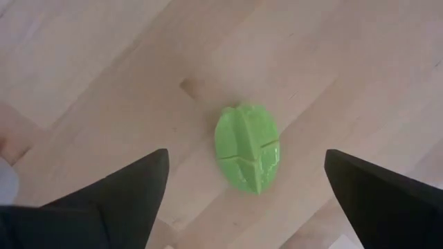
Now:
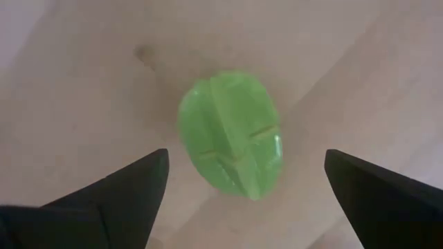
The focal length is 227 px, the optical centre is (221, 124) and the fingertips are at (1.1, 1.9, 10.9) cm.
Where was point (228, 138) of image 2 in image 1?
[251, 145]
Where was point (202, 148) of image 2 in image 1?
[228, 154]
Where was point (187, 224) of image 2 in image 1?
[200, 216]
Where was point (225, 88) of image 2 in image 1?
[247, 114]
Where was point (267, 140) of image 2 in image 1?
[270, 151]
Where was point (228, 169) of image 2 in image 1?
[244, 170]
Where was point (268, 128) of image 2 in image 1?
[272, 143]
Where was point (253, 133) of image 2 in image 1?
[263, 145]
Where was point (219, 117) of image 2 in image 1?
[246, 133]
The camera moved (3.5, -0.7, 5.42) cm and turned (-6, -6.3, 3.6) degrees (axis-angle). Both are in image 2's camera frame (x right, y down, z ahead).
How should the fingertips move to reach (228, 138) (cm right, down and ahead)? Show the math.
Match in image 1: (251, 145)
Lens distortion: small
With the camera's turn undone = (251, 145) rotated by (6, 6.3, -3.6) degrees = (277, 119)
Parallax in x = 277 - 228 = 49 px
Pixels from centre = 277 - 221 = 56 px
Depth = (focal length × move right - pixels from centre × move ahead) / parallax = (227 × 3.5 - 56 × 5.42) / 49 = (794.5 - 303.52) / 49 = 490.98 / 49 = 10.0 cm
Right of the camera = (x - centre x) × depth / focal length = (228 - 221) × 10.0 / 227 = 0.3 cm
Down from the camera = (y - centre y) × depth / focal length = (138 - 124) × 10.0 / 227 = 0.6 cm
From the fingertips = (right, down, depth) - fingertips = (0.3, 0.6, 10.0) - (1.1, 1.9, 10.9) = (-0.8, -1.3, -0.9) cm
Would the fingertips close on that exact spot? maybe
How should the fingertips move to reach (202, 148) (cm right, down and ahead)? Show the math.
Match in image 1: (228, 154)
Lens distortion: small
With the camera's turn undone = (228, 154) rotated by (6, 6.3, -3.6) degrees = (254, 129)
Parallax in x = 254 - 202 = 52 px
Pixels from centre = 254 - 221 = 33 px
Depth = (focal length × move right - pixels from centre × move ahead) / parallax = (227 × 3.5 - 33 × 5.42) / 52 = (794.5 - 178.86) / 52 = 615.64 / 52 = 11.8 cm
Right of the camera = (x - centre x) × depth / focal length = (202 - 221) × 11.8 / 227 = -1.0 cm
Down from the camera = (y - centre y) × depth / focal length = (148 - 124) × 11.8 / 227 = 1.2 cm
From the fingertips = (right, down, depth) - fingertips = (-1.0, 1.2, 11.8) - (1.1, 1.9, 10.9) = (-2.1, -0.7, 0.9) cm
Would the fingertips close on that exact spot? maybe
